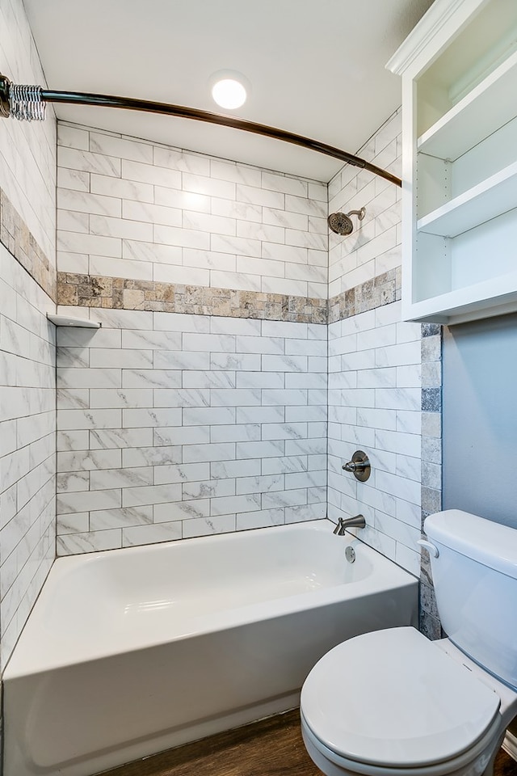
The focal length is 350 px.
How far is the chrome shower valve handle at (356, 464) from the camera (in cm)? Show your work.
Edges: (346, 462), (367, 481)
Real span ≈ 15.9 cm
Span in pixels = sqrt((367 - 346)^2 + (481 - 462)^2) = 28 px
Depth = focal length * real span / span in pixels = 350 * 15.9 / 28 = 198.8 cm
